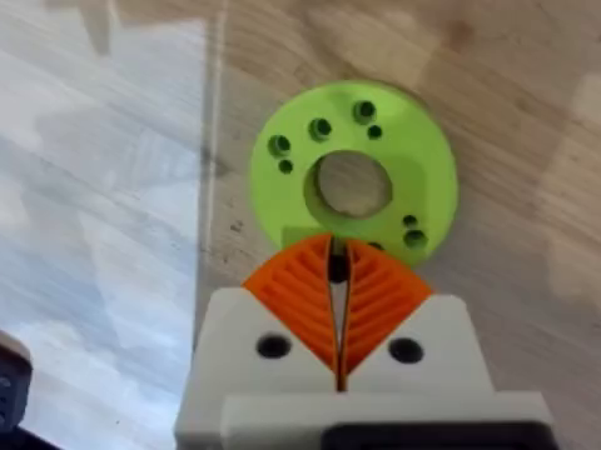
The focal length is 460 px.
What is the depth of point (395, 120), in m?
0.198
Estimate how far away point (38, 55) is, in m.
0.224
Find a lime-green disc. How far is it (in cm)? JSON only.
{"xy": [358, 116], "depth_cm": 20.1}
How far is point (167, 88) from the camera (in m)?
0.215
